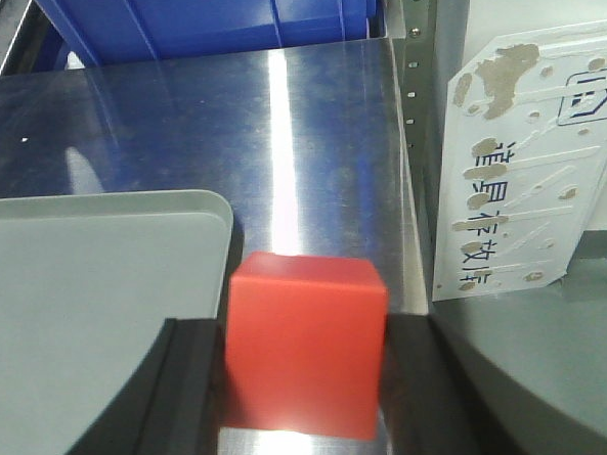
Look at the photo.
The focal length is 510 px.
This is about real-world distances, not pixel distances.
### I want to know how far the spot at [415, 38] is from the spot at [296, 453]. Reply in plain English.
The 3D distance between the spot at [415, 38] and the spot at [296, 453] comes to 0.535 m.

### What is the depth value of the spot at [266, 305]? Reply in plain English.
The spot at [266, 305] has a depth from the camera of 0.101 m.

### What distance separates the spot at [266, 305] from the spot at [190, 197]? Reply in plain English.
Measured point to point, the spot at [266, 305] and the spot at [190, 197] are 0.287 m apart.

